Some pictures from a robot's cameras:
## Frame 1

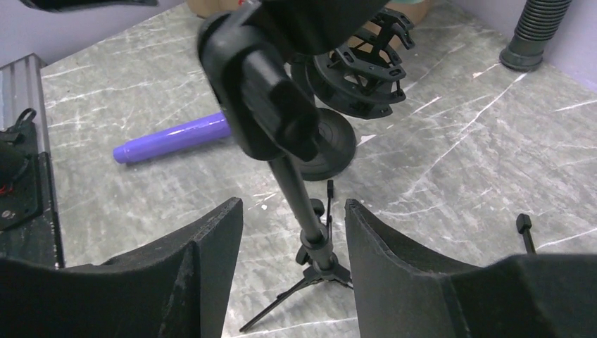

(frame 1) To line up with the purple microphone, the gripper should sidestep left.
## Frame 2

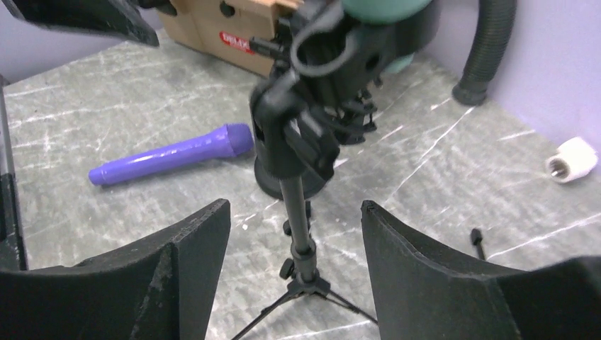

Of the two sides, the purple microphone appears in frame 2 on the left.
